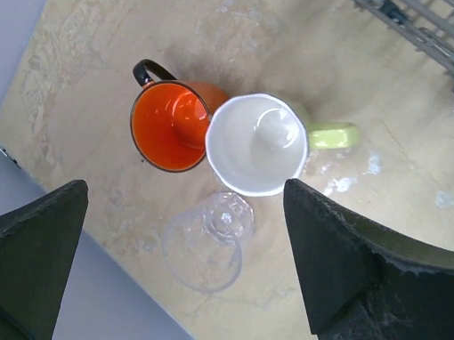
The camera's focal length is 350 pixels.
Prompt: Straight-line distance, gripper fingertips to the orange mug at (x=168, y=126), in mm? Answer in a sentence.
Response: The separation between the fingertips and the orange mug at (x=168, y=126) measures 236 mm.

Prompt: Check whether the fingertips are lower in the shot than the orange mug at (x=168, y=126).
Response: Yes.

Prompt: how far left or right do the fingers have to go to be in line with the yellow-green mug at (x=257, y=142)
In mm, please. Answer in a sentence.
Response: In the left-right direction, the yellow-green mug at (x=257, y=142) is displaced from the claw by 58 mm to the right.

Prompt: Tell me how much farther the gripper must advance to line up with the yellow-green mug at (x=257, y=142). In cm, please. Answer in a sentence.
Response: Projected onto the approach axis, the distance from the fingertips to the yellow-green mug at (x=257, y=142) comes to 12.3 cm.

